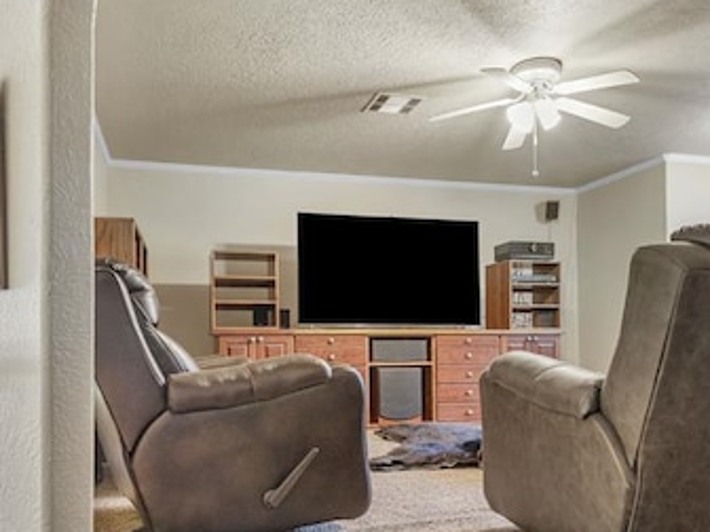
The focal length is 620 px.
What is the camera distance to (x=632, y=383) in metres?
1.63

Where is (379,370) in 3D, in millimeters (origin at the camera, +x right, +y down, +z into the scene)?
(203, 905, 5199)

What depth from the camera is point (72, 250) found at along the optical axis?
3.94 feet

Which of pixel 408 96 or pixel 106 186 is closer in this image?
pixel 408 96

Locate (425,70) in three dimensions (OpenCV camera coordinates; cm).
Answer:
(39, -106, 356)

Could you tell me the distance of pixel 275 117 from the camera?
14.0 feet

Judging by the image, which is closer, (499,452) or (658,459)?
(658,459)

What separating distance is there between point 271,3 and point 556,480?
2.29m

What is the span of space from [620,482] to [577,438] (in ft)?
0.58

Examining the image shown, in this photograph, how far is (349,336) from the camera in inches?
203

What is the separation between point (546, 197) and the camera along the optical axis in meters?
6.32

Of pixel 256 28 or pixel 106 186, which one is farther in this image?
pixel 106 186

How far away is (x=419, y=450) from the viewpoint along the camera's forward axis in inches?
140

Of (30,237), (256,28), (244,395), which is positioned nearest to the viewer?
(30,237)

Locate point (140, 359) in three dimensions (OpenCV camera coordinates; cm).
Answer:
(-67, 30, 190)

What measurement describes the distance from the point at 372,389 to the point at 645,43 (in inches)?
124

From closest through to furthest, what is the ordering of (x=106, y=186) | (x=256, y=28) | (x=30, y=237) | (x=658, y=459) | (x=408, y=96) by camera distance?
(x=30, y=237) → (x=658, y=459) → (x=256, y=28) → (x=408, y=96) → (x=106, y=186)

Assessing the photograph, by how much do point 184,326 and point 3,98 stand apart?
4.18 m

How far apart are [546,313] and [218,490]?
4.72 m

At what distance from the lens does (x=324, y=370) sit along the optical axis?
203 centimetres

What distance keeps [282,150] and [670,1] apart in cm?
290

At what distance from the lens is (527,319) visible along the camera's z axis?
19.3ft

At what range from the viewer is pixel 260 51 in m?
3.31
